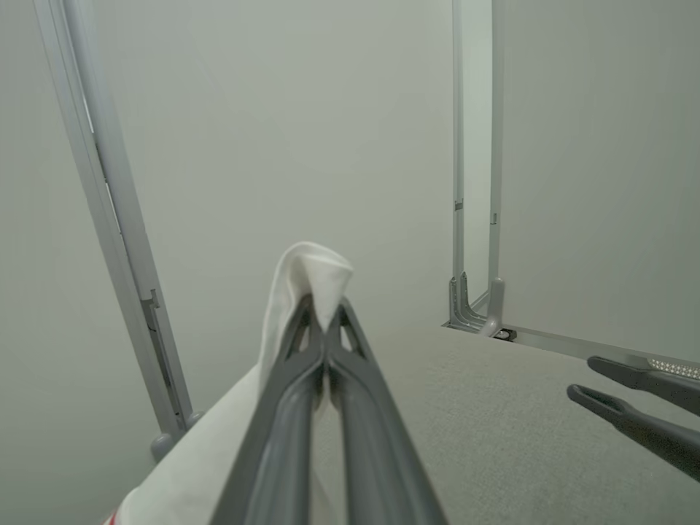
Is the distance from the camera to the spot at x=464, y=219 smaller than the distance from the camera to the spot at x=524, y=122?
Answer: no
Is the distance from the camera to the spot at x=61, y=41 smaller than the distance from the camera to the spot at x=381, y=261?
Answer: yes
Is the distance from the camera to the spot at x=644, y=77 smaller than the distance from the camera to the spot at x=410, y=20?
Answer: yes
